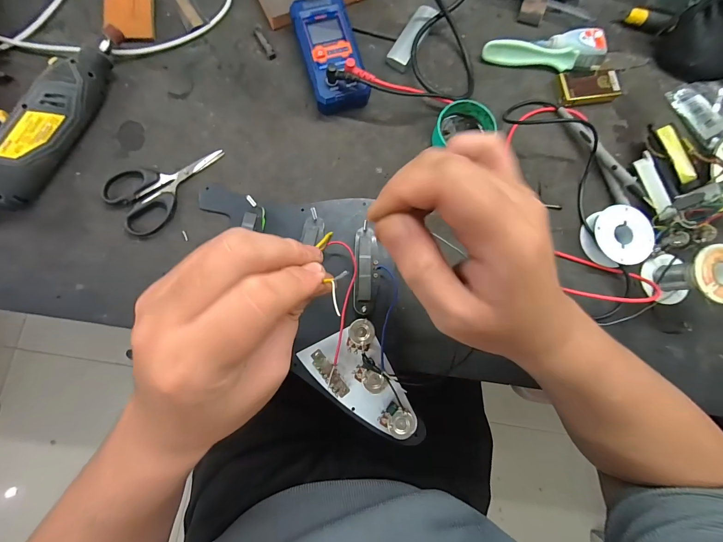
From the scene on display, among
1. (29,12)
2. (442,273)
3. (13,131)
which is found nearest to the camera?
(442,273)

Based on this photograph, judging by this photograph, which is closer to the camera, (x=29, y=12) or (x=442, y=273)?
(x=442, y=273)

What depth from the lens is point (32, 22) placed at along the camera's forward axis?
0.324 m

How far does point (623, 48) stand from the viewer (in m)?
0.381

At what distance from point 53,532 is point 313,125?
393 mm

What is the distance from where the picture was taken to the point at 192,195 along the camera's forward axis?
1.015ft

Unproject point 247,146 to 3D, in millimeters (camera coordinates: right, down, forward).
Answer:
(-118, -129, 322)

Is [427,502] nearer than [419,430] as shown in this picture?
No

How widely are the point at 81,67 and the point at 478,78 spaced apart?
1.317ft

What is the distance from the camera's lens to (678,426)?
246 millimetres

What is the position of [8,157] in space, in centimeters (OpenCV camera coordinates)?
(-30.5, -9.8, 26.9)

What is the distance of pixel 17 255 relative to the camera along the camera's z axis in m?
0.287

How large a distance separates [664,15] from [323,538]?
672 millimetres

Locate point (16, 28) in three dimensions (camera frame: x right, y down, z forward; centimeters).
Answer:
(-35.7, -25.1, 32.2)

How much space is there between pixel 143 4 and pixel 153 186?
207mm

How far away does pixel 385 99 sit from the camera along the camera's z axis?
0.341 m

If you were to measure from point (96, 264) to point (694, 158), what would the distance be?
60.5 centimetres

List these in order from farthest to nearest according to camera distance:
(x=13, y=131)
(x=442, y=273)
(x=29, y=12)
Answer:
(x=29, y=12) > (x=13, y=131) > (x=442, y=273)

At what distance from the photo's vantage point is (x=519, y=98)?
35.8cm

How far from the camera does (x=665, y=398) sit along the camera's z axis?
251 millimetres

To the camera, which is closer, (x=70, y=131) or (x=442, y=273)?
(x=442, y=273)

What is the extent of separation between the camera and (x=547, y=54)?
34.8cm

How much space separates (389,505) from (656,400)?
0.273 m
